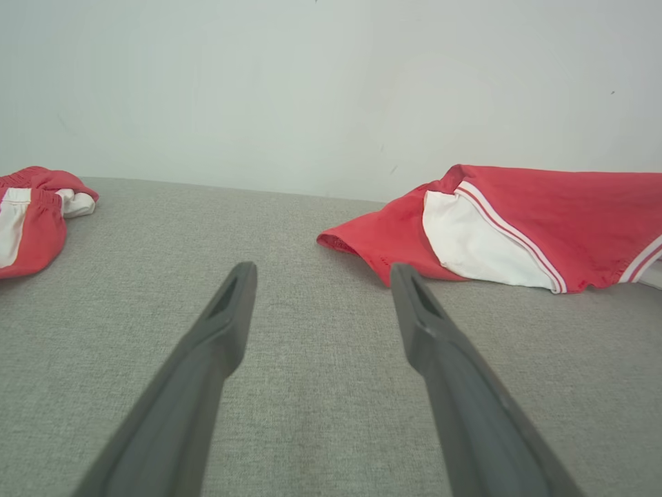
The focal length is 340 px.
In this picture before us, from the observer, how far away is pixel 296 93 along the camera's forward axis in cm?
57.1

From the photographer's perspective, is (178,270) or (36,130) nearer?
(178,270)

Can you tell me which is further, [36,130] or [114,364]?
[36,130]

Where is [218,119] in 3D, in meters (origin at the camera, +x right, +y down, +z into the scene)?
(-0.194, -0.224, 0.571)

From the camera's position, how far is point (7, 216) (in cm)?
24.6

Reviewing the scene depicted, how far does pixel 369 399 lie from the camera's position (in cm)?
20.2

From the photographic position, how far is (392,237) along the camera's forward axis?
1.079 feet

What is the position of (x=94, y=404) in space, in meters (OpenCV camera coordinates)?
(-0.131, 0.087, 0.168)

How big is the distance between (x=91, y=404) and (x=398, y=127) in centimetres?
60.5

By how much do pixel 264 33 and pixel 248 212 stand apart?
0.329 meters

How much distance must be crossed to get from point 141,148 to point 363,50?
16.41 inches

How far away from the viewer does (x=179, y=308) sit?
0.233 meters

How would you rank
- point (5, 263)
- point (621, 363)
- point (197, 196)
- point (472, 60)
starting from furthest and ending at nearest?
point (472, 60)
point (197, 196)
point (621, 363)
point (5, 263)

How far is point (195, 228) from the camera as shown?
330 millimetres

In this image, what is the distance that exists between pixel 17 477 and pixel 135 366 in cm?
7.3

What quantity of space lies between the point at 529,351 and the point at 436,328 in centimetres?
22.6

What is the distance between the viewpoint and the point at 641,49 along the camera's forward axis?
0.617 m

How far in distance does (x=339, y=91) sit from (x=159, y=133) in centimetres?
32.1

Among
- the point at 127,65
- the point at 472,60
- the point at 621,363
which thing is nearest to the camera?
the point at 621,363

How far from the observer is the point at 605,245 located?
33.3 cm

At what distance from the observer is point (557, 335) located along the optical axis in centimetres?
27.8

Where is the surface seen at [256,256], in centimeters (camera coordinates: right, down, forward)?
(-6.7, 0.7, 29.9)

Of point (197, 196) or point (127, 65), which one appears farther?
point (127, 65)
